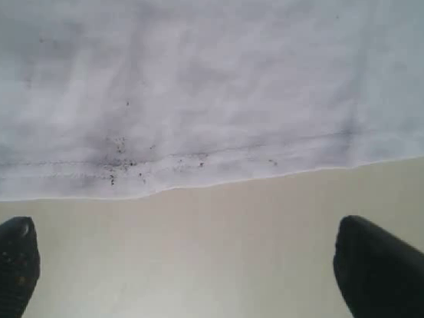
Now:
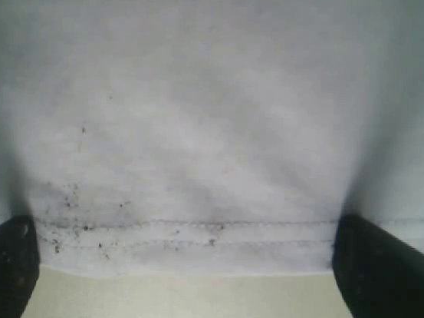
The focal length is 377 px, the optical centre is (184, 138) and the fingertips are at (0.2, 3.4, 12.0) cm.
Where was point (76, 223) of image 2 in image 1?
[125, 162]
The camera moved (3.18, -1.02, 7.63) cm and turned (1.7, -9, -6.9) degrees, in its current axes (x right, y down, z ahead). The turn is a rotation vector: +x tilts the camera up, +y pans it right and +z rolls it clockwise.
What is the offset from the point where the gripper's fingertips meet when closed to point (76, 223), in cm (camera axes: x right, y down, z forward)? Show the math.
Match in image 1: (125, 162)
Lens distortion: small
Corrected for the turn = (125, 162) rotated by (-1.7, 9, 6.9) degrees = (181, 169)
Disparity in x = 181 - 76 = 105 px
Pixels from centre = 181 - 184 = -3 px
Depth = (focal length * move right - pixels from centre * move ahead) / disparity = (377 * 3.18 - (-3) * 7.63) / 105 = (1198.86 - (-22.89)) / 105 = 1221.75 / 105 = 11.6 cm
Right of the camera = (x - centre x) * depth / focal length = (76 - 184) * 11.6 / 377 = -3.3 cm
Down from the camera = (y - centre y) * depth / focal length = (223 - 138) * 11.6 / 377 = 2.6 cm
From the fingertips = (right, down, depth) - fingertips = (-3.3, 2.6, 11.6) - (0.2, 3.4, 12.0) = (-3.5, -0.8, -0.4) cm
Between the fingers? maybe
